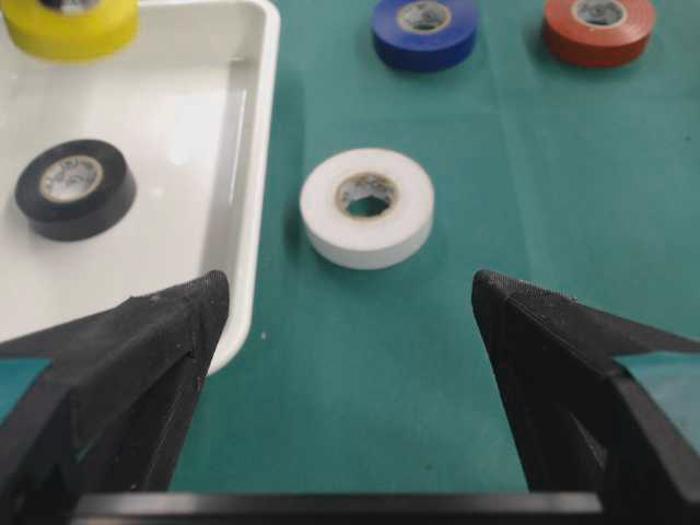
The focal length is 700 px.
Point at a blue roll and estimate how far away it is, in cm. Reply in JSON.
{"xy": [423, 35], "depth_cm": 47.5}
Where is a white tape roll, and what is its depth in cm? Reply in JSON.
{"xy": [383, 240], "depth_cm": 37.6}
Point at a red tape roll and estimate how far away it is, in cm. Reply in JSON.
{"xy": [592, 33], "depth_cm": 46.4}
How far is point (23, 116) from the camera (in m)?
0.48
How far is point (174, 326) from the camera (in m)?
0.13
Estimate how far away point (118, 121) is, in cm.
47.3
